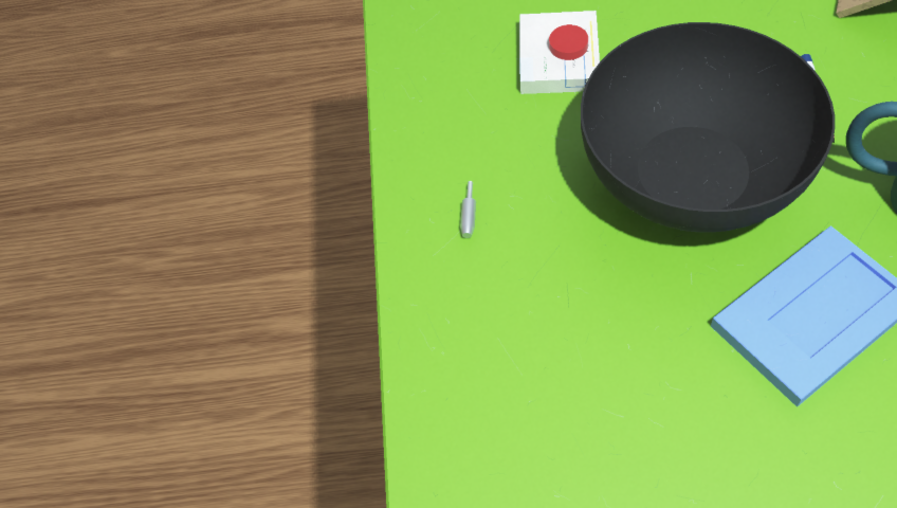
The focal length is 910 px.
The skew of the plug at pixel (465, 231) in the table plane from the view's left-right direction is 86°.
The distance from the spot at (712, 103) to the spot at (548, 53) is 0.13 metres.
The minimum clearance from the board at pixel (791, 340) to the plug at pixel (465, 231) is 0.17 metres.
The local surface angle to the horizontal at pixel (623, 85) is 61°.
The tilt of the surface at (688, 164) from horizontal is 0°.
